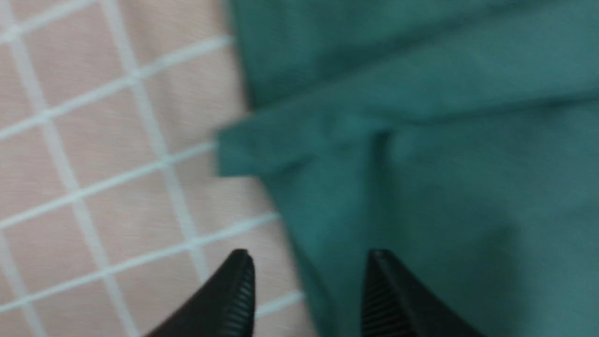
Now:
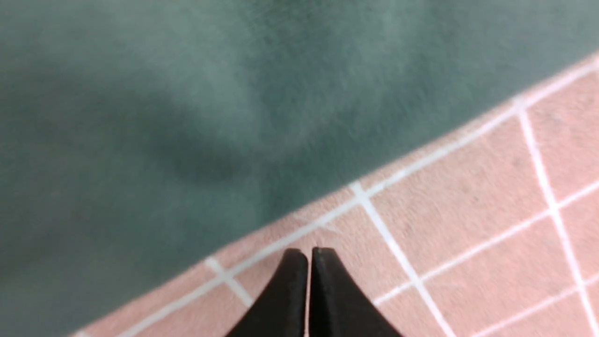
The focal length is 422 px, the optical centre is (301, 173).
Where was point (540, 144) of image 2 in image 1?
out of view
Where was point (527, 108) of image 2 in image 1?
out of view
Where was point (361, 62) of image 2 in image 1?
out of view
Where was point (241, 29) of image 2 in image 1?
out of view
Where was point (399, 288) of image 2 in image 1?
out of view
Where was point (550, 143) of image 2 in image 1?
out of view
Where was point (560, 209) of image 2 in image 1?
out of view
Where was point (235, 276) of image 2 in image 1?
out of view
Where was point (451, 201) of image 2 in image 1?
out of view
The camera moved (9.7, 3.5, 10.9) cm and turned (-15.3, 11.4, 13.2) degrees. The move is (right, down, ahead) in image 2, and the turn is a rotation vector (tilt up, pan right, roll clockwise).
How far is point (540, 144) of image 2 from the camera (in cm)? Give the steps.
Match in image 1: out of view, so can't triangulate
Depth ≈ 11.7 cm
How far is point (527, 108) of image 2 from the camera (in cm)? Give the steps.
Match in image 1: out of view, so can't triangulate
Depth ≈ 11.1 cm
